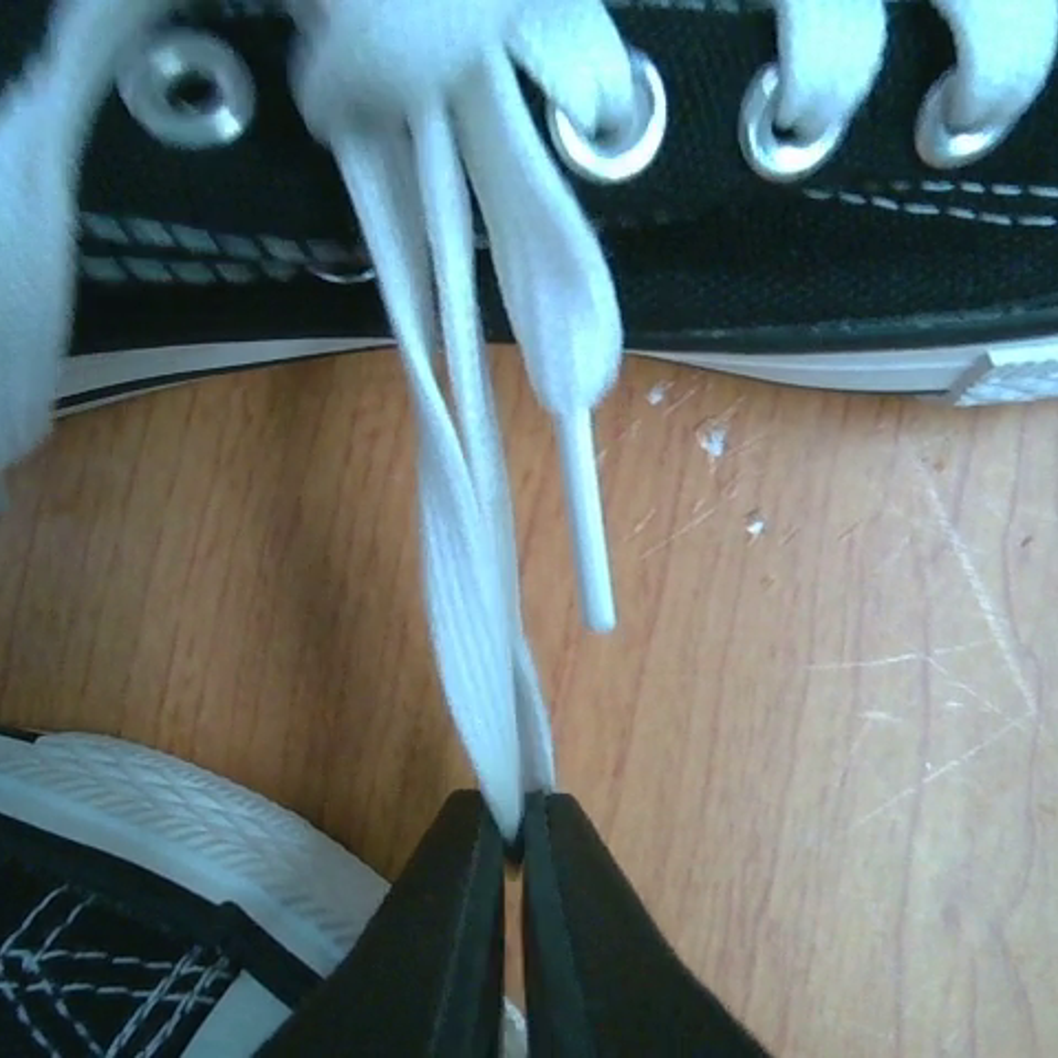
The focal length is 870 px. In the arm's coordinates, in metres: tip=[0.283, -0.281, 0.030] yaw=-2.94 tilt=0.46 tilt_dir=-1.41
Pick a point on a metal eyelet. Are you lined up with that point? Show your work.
Metal eyelet: at (186, 87)
Where the gripper would land: (513, 844)
Gap right in the picture ≈ -0.025 m
Gap up in the picture ≈ 0.067 m
Picture right, in the arm's axes = (cos(yaw), sin(yaw)) = (cos(-2.94), sin(-2.94)) = (-0.980, -0.200)
Picture up, in the arm's axes = (-sin(yaw), cos(yaw)) = (0.200, -0.980)
Move = gap right × picture right + gap up × picture up = -0.025 × (-0.980, -0.200) + 0.067 × (0.200, -0.980) = (0.038, -0.061) m
Goal = tip + move = (0.283, -0.281) + (0.038, -0.061) = (0.321, -0.342) m
Length of the move = √(0.038² + (-0.061)²) = 0.072 m
Lined up (within 0.02 m)? 0.072 ≥ 0.02, so no
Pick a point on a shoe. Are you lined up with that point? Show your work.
Shoe: at (860, 210)
Where the gripper would land: (513, 844)
Gap right in the picture ≈ 0.032 m
Gap up in the picture ≈ 0.064 m
Picture right, in the arm's axes = (cos(yaw), sin(yaw)) = (cos(-2.94), sin(-2.94)) = (-0.980, -0.200)
Picture up, in the arm's axes = (-sin(yaw), cos(yaw)) = (0.200, -0.980)
Move = gap right × picture right + gap up × picture up = 0.032 × (-0.980, -0.200) + 0.064 × (0.200, -0.980) = (-0.019, -0.069) m
Goal = tip + move = (0.283, -0.281) + (-0.019, -0.069) = (0.264, -0.350) m
Length of the move = √((-0.019)² + (-0.069)²) = 0.072 m
Lined up (within 0.02 m)? 0.072 ≥ 0.02, so no
